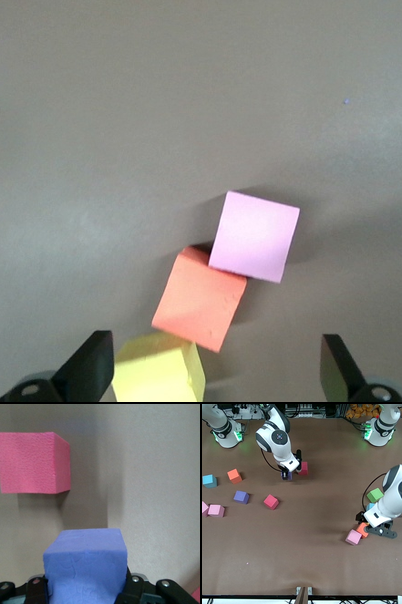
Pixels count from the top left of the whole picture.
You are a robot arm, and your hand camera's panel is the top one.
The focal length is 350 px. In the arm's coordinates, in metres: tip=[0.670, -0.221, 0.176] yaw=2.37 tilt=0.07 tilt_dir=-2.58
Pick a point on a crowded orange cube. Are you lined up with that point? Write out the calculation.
Crowded orange cube: pixel (199, 298)
Going straight down, the gripper lands at: (224, 293)
Error right in the picture: about -0.020 m
Error up in the picture: about -0.004 m
Picture right, in the arm's axes = (cos(yaw), sin(yaw)) = (cos(2.37), sin(2.37)) = (-0.717, 0.697)
Picture up, in the arm's axes = (-sin(yaw), cos(yaw)) = (-0.697, -0.717)
Move = error right * picture right + error up * picture up = -0.020 * (-0.717, 0.697) + (-0.004) * (-0.697, -0.717) = (0.017, -0.011) m
Goal = tip + move = (0.670, -0.221) + (0.017, -0.011) = (0.687, -0.232) m
Length of the move = sqrt(0.017^2 + (-0.011)^2) = 0.02025 m
Lined up (within 0.02 m)? 0.02025 >= 0.02, so no
